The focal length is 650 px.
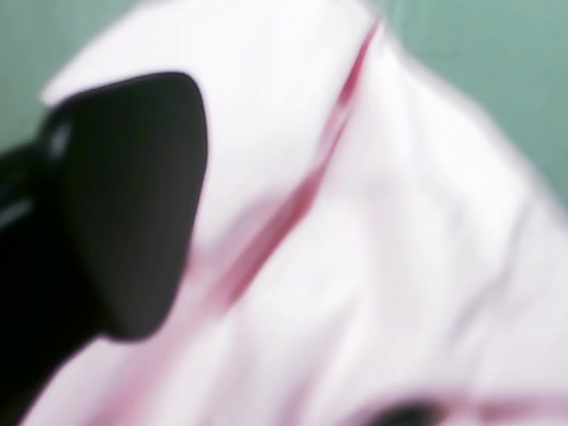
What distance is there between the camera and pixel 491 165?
0.27 meters

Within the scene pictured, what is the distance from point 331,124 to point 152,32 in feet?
0.26

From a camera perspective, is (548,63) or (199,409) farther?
(548,63)

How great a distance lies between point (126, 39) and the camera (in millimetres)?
275

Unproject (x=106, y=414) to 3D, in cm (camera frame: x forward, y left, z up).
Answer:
(23.3, 5.3, -6.3)

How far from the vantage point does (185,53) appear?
0.27 metres

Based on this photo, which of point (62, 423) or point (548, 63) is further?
point (548, 63)

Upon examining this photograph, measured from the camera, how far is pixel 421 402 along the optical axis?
245mm

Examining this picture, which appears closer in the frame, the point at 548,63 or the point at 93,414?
the point at 93,414

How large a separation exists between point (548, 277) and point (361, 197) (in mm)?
88

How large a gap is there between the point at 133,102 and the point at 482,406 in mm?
211

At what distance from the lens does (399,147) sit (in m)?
0.27

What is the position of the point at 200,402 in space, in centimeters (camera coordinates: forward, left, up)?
(23.6, 2.5, -6.3)

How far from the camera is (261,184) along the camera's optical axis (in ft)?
0.85

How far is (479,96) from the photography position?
285 millimetres

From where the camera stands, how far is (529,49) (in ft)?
0.97

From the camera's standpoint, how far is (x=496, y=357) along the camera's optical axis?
25.3cm

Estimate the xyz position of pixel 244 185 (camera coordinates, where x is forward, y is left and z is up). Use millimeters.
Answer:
(258, 13, 11)

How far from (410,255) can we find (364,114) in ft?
0.20

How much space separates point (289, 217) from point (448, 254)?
0.213 feet

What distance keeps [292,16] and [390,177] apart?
8.4 centimetres
